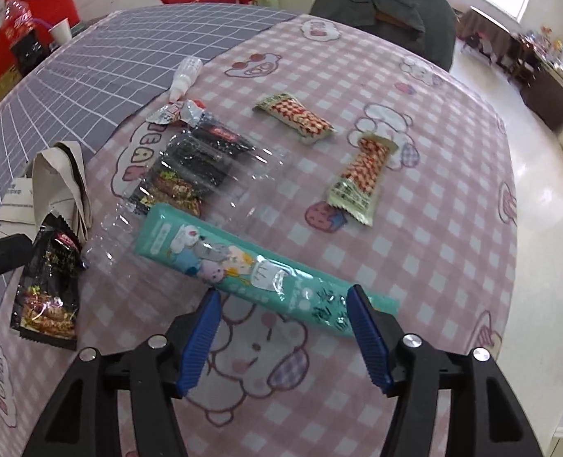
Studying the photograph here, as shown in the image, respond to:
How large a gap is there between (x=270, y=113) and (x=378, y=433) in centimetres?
24.5

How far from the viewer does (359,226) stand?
0.16 metres

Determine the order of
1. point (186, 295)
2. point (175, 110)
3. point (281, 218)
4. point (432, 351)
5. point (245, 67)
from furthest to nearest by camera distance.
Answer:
point (245, 67)
point (175, 110)
point (281, 218)
point (186, 295)
point (432, 351)

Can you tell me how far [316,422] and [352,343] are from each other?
0.05m

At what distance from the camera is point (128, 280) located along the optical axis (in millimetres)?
140

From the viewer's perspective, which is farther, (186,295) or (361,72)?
(361,72)

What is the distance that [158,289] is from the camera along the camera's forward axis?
5.49 inches

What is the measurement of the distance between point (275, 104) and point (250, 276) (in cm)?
14.5

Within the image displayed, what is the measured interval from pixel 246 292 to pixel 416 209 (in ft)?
0.44

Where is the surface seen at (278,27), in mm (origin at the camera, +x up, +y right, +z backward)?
(296, -5, -285)

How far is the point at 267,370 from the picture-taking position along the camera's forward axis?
12.3cm

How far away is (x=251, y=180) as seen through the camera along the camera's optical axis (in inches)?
6.77

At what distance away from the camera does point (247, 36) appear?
0.27m

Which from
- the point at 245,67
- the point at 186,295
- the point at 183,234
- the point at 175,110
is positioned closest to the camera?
the point at 183,234

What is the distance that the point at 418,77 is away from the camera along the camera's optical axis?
0.804 ft

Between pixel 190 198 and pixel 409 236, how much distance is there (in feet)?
0.49

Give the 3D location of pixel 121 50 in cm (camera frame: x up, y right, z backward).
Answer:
(30.3, -27.3, -28.2)

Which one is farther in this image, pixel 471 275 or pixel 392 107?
pixel 392 107

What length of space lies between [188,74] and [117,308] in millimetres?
216

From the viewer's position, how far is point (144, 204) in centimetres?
14.9

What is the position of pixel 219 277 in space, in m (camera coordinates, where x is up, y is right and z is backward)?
(-0.023, -0.029, -0.115)

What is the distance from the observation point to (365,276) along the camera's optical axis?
14.6 centimetres

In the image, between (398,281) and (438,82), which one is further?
(438,82)
